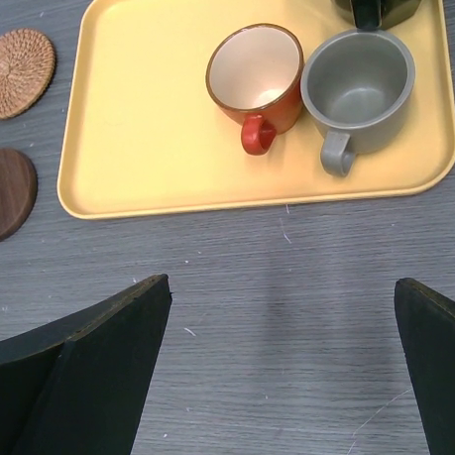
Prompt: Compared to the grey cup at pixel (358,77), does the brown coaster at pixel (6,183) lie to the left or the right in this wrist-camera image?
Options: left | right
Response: left

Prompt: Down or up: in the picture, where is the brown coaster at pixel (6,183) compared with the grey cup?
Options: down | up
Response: down

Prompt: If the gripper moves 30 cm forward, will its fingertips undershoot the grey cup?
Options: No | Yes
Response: No

